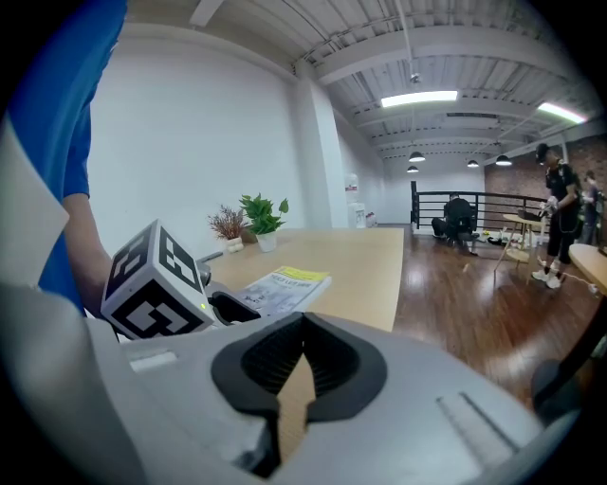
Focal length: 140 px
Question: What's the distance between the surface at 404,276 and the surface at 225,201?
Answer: approximately 6.7 ft

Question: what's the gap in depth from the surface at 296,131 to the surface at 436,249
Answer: approximately 1.9 ft

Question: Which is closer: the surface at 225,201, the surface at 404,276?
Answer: the surface at 225,201

